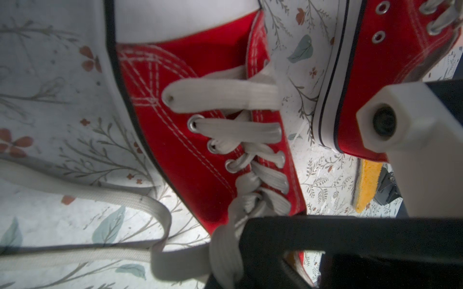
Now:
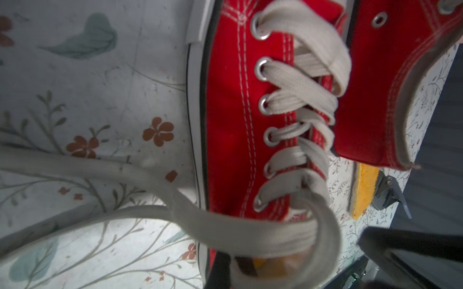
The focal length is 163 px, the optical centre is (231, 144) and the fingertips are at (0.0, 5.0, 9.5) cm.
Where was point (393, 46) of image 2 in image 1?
[390, 59]
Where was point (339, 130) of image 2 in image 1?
[342, 131]
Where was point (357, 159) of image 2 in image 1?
[358, 154]
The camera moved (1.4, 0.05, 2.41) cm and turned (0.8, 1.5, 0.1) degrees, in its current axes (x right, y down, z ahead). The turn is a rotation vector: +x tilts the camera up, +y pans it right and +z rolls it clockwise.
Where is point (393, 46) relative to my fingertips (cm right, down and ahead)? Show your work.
Same point in image 1: (390, 59)
Lens distortion: small
Without the rotation = (390, 59) rotated by (-0.8, -1.5, -0.1) degrees = (381, 64)
Parallax in y = 64 - 46 = 18 px
Pixels from centre = 64 - 144 = -80 px
Depth = (focal length * move down - pixels from centre * move ahead) / parallax = (163 * 0.05 - (-80) * 2.41) / 18 = (8.15 - (-192.8)) / 18 = 200.95 / 18 = 11.2 cm
Right of the camera ~ 11.2 cm
Down from the camera ~ -6.4 cm
Offset = (right, down, depth) - fingertips = (11.2, -6.4, 11.2) - (0.0, 5.0, 9.5) = (11.2, -11.4, 1.7) cm
Would closing now pinch that exact spot? no
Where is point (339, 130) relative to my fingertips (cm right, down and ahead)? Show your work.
Same point in image 1: (342, 131)
Lens distortion: small
Without the rotation = (342, 131) rotated by (-0.8, -1.5, -0.1) degrees = (336, 133)
Parallax in x = 336 - 339 = -3 px, too small to triangulate
Estimated depth ~ 13.6 cm
Right of the camera = (x - centre x) * depth / focal length = (339 - 231) * 13.6 / 163 = 9.0 cm
Down from the camera = (y - centre y) * depth / focal length = (130 - 144) * 13.6 / 163 = -1.2 cm
Offset = (right, down, depth) - fingertips = (9.0, -1.2, 13.6) - (0.0, 5.0, 9.5) = (9.0, -6.2, 4.1) cm
Would closing now pinch that exact spot? no
